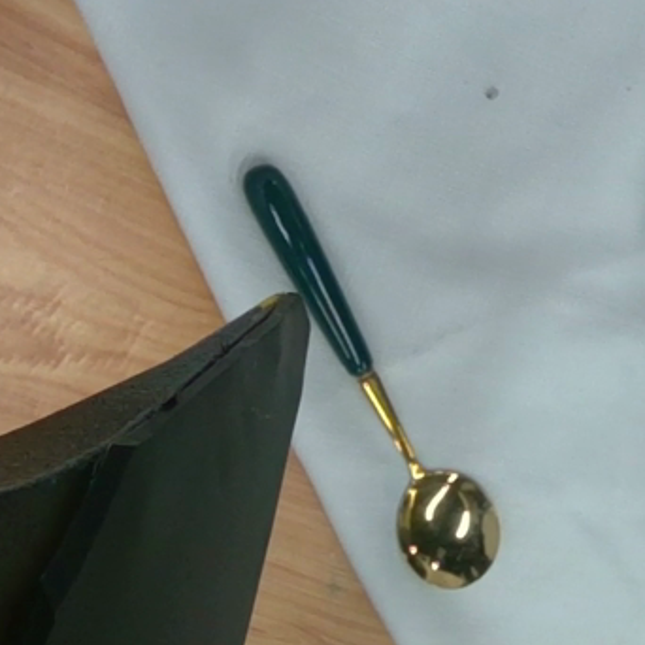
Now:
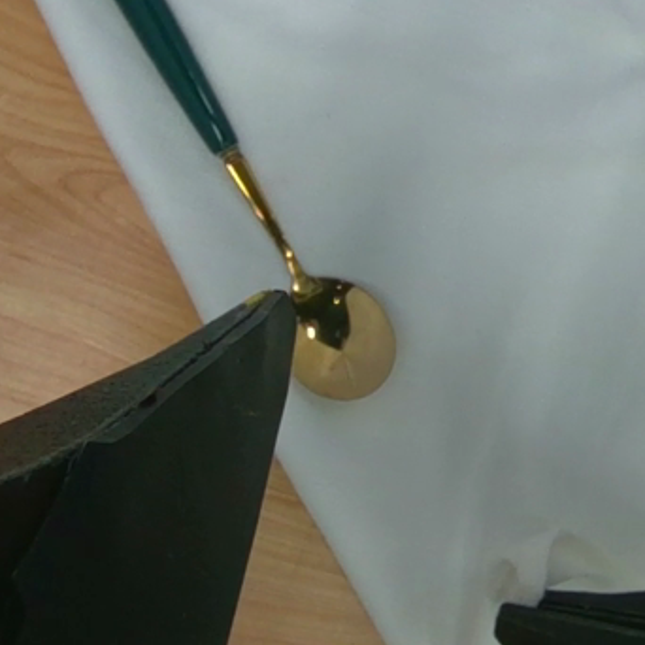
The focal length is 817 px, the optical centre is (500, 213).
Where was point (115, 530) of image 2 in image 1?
on the gripper
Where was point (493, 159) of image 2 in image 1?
[605, 357]
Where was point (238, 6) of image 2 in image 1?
[379, 220]
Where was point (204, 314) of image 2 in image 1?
[328, 513]
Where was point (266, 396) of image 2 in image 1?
on the gripper
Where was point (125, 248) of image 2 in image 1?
hidden
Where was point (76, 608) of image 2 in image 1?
on the gripper
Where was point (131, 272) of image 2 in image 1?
hidden
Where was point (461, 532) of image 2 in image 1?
out of view
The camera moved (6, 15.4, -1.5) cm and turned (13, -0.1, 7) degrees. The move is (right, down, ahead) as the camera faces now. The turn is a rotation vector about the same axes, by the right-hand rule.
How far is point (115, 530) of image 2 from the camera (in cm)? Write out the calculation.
In image 1: it moves with the camera, so can't triangulate
Estimated depth ≈ 8.1 cm
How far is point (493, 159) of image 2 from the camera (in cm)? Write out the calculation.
In image 1: (605, 357)
Lens distortion: small
Corrected for the turn = (605, 357) rotated by (-13, 0.1, -7) degrees = (643, 544)
Shift in y = 544 - 159 = 385 px
Pixels from centre = 544 - 213 = 331 px
Depth = (focal length · move down - pixels from centre · move ahead) / shift = (817 · 15.4 - 331 · (-1.5)) / 385 = (12581.8 - (-496.5)) / 385 = 13078.3 / 385 = 34.0 cm
